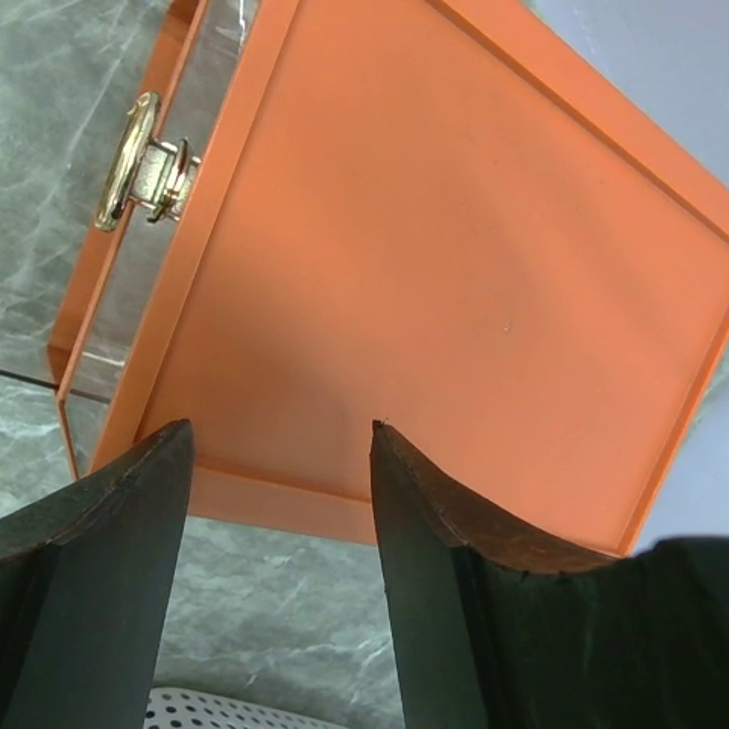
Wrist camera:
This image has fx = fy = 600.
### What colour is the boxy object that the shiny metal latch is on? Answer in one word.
Orange

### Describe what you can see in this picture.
Two dark gripper fingers reach over an orange, box-like object with a raised rim and a shiny gold metal latch, set on a grey-green marbled surface, with part of a white perforated object at the bottom edge.

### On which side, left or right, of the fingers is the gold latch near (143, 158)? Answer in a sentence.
The gold latch near (143, 158) lies to the gripper's left.

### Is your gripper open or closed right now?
It's open.

